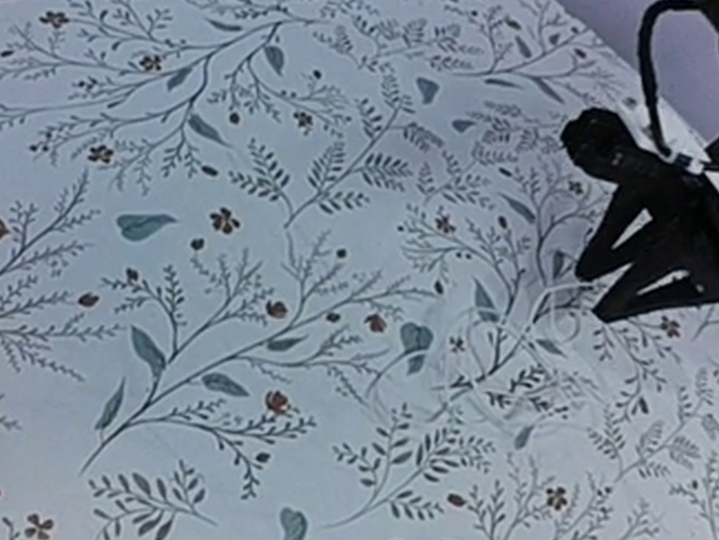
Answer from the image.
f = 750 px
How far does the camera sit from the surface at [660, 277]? Depth: 0.419 metres.
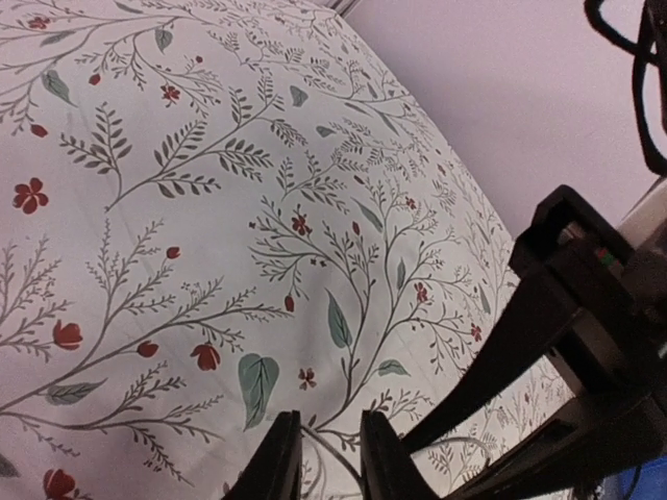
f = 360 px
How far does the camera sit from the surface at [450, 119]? Depth: 0.520 metres.
